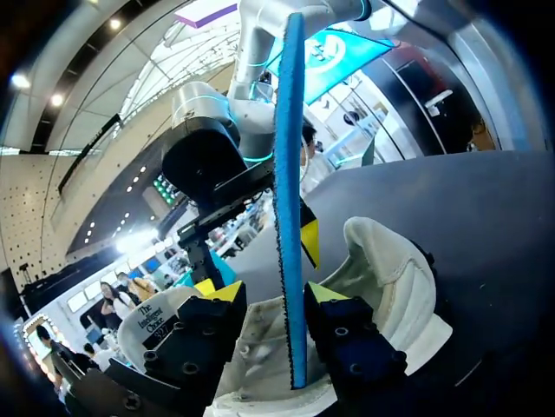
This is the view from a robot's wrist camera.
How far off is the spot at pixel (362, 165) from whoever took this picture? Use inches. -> 33.5
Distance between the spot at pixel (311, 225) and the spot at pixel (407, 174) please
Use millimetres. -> 322
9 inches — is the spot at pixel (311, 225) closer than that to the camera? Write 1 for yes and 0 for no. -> 1
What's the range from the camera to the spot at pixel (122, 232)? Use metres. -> 5.021
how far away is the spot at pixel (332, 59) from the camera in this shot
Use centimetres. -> 96.4
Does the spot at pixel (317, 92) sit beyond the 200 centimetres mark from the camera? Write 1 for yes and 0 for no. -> 0
